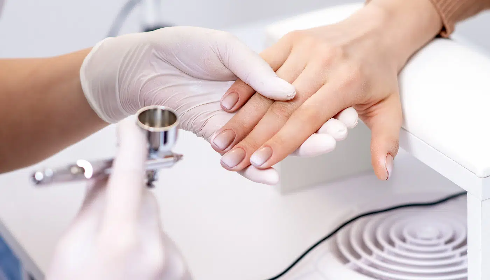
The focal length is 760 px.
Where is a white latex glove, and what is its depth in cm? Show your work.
Position in the image: (186, 81)
Opposite edges: (86, 58), (355, 117)
Size in the image = √((355 - 86)² + (117 - 58)²) = 275 px
Real size ≈ 23.5 cm
Depth = focal length × real size / size in the image = 760 × 23.5 / 275 = 64.9 cm
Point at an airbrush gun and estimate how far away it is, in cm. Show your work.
Position in the image: (156, 151)
Opposite edges: (35, 184), (176, 131)
Size in the image = √((176 - 35)² + (184 - 131)²) = 151 px
Real size ≈ 8.1 cm
Depth = focal length × real size / size in the image = 760 × 8.1 / 151 = 40.8 cm
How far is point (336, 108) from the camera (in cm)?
63.9
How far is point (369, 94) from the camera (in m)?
0.652
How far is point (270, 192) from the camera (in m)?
0.804
